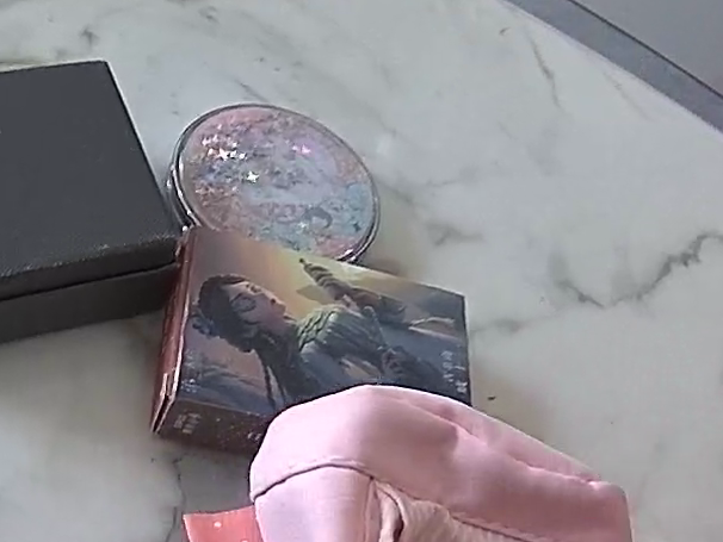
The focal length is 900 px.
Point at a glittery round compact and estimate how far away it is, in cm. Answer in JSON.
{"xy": [277, 167], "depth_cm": 27.8}
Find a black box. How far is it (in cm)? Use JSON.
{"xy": [20, 185], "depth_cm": 21.2}
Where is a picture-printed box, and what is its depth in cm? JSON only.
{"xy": [319, 328], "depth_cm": 23.9}
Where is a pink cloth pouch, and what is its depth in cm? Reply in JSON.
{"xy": [474, 506], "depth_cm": 15.0}
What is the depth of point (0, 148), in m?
0.21
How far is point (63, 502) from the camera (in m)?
0.21
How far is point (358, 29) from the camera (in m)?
0.35
